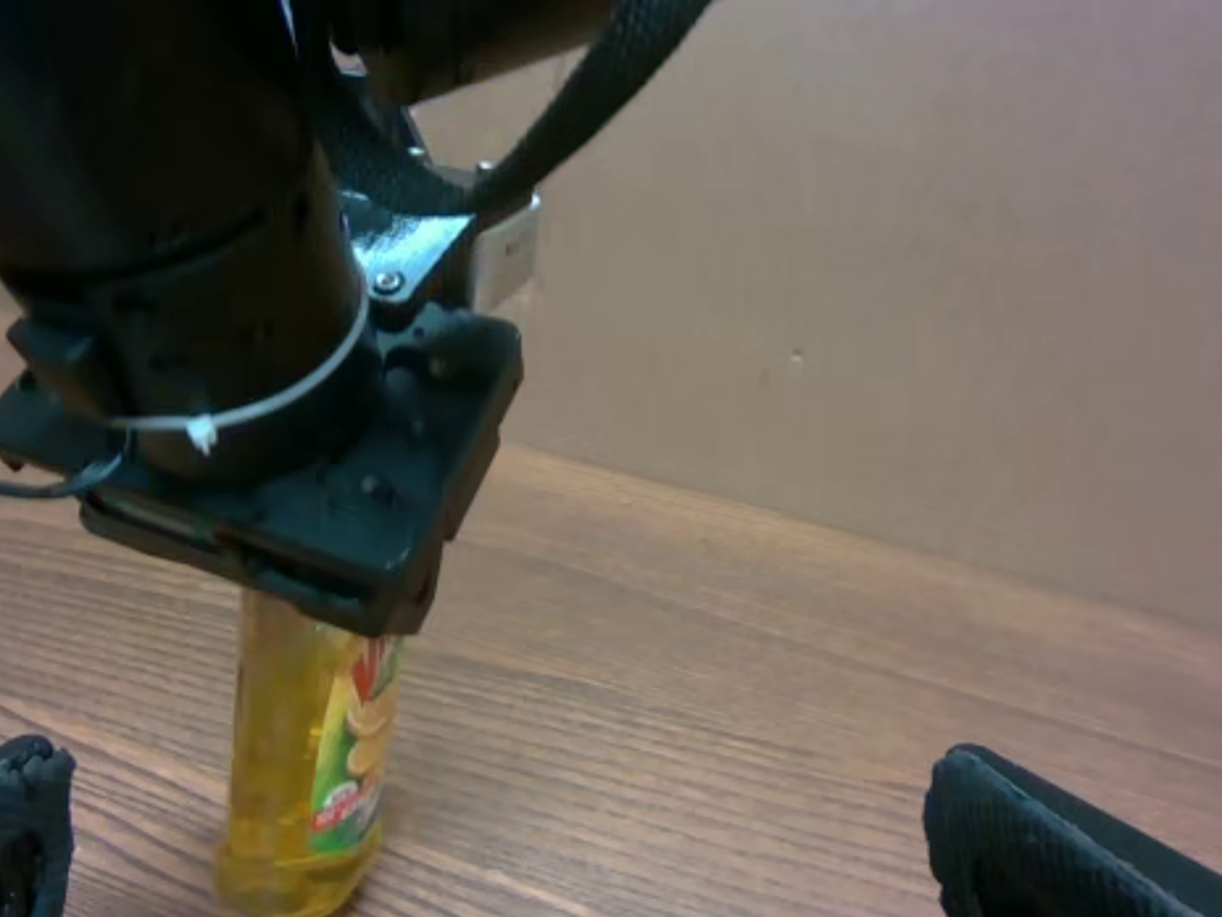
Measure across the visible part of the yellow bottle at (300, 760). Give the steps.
Physical size ≈ 4.3 cm
Edge pixels: (235, 754), (382, 768)
Apparent size = √((382 − 235)² + (768 − 754)²) = 148 px
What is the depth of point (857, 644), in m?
0.484
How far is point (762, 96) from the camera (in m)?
0.528
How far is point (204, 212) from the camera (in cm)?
11.8
